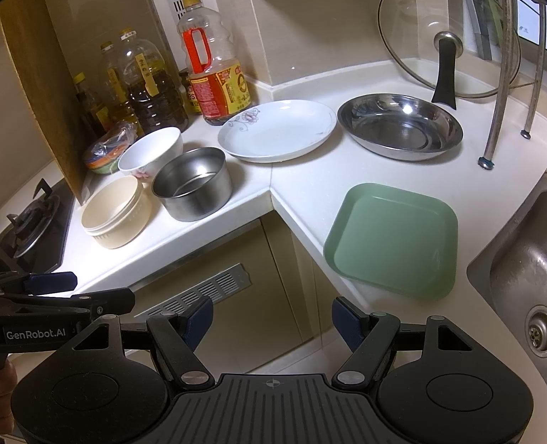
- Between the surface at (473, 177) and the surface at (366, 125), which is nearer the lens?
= surface at (473, 177)
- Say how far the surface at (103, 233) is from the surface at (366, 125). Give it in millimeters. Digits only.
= 448
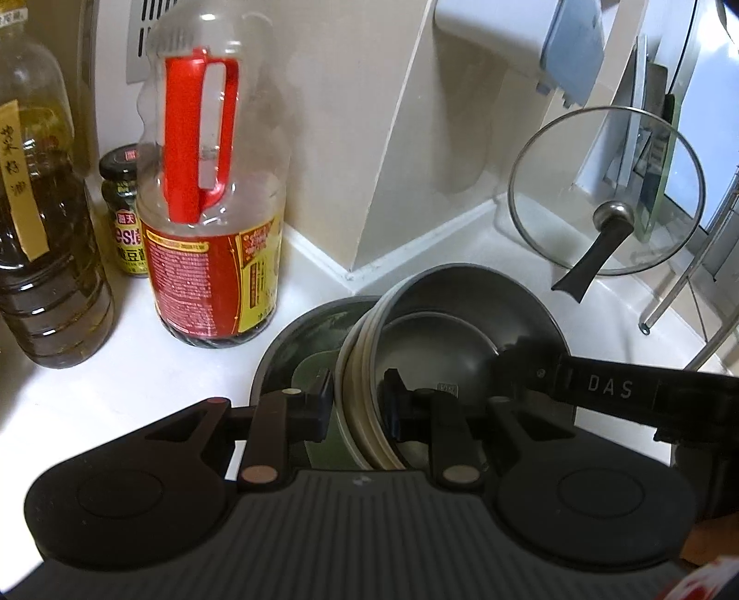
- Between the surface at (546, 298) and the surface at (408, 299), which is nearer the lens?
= surface at (408, 299)
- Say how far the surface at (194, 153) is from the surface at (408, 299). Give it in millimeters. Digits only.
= 137
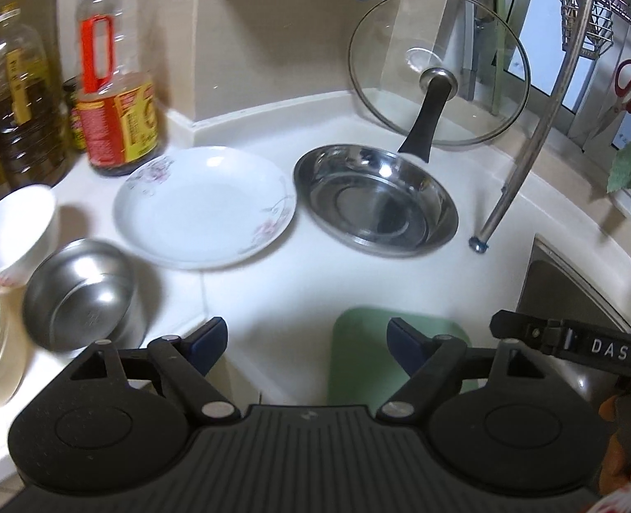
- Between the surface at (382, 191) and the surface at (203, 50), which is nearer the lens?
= surface at (203, 50)
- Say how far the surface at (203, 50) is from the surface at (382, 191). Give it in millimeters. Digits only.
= 306
